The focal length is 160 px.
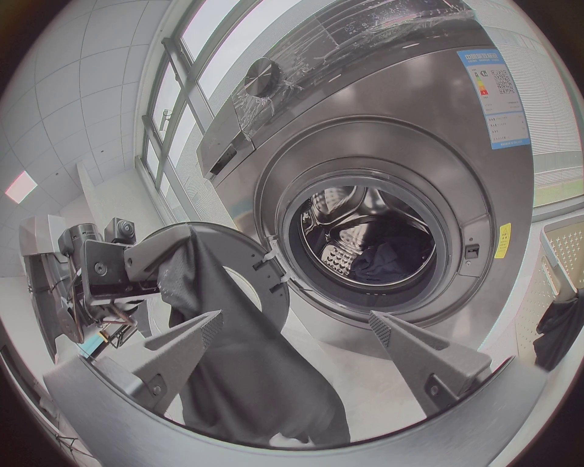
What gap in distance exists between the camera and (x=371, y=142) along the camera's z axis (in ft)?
0.534

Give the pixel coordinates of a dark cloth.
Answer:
(556, 327)

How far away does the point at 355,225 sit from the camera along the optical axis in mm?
564

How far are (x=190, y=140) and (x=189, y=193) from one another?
0.893 m

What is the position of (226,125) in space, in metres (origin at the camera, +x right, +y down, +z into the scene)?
(-0.126, -0.203, 0.248)

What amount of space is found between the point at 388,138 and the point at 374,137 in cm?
1.7

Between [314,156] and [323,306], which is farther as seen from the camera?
[323,306]

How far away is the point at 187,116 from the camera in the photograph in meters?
1.307

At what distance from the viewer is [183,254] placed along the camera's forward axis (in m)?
0.107

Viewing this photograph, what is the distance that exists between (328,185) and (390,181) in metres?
0.086

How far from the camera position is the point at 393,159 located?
161 mm

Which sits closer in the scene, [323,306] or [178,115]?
[323,306]

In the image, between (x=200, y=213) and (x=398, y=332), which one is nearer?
(x=398, y=332)

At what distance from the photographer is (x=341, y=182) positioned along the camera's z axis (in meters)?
0.211

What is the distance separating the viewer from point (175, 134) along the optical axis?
160.0 cm

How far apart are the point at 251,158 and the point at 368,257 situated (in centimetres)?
41.0

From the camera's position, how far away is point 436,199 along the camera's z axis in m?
0.152

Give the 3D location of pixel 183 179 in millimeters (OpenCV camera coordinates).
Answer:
(-1661, -808, 2036)
